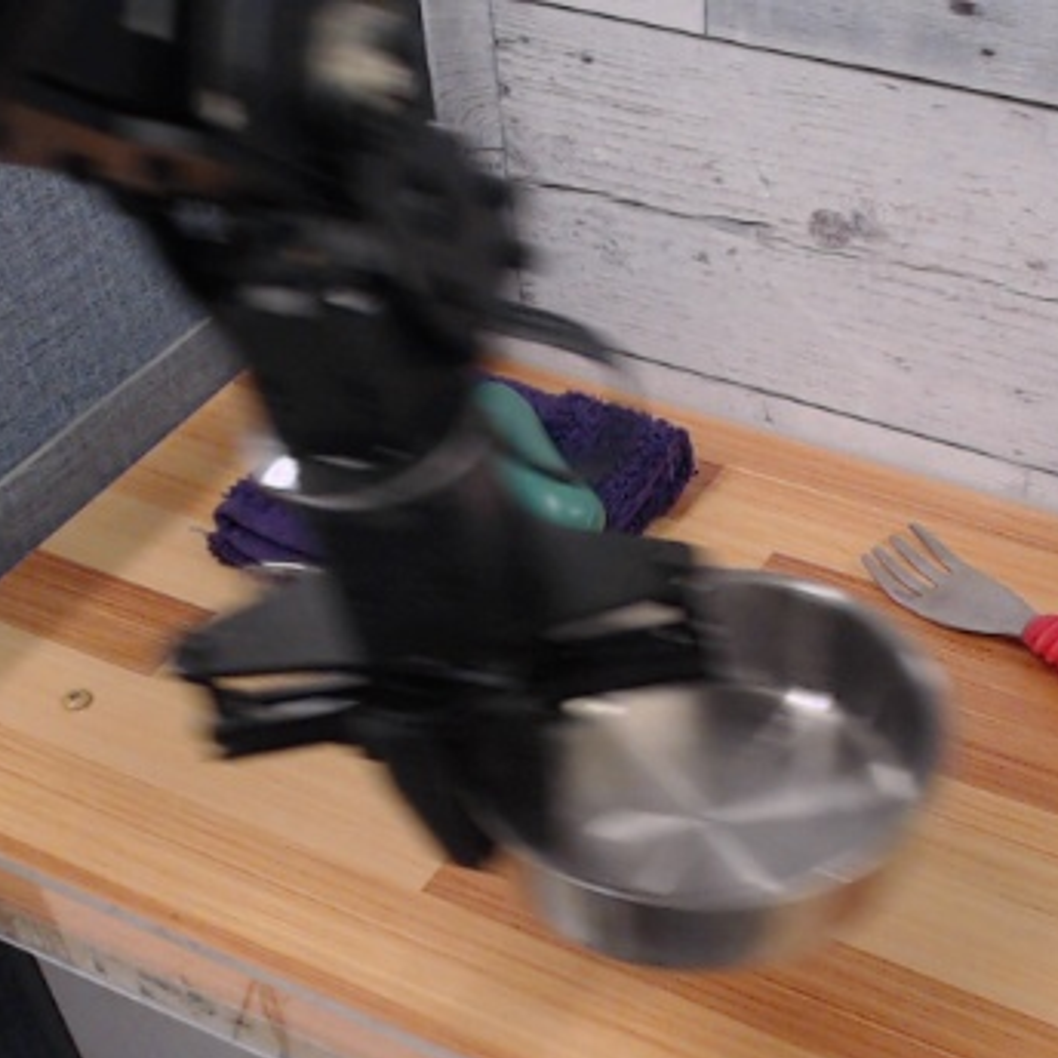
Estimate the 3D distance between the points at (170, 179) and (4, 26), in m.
0.066
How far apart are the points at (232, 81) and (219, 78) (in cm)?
0.3
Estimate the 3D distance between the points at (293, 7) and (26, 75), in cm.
5.0
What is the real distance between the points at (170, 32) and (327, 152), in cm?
3.4
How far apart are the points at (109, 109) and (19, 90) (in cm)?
1.5
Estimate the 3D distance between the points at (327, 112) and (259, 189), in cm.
1.4
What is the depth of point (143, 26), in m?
0.231
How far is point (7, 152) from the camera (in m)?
0.242
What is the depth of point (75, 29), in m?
0.215
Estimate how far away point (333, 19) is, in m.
0.258
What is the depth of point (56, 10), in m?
0.211
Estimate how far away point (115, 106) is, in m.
0.223
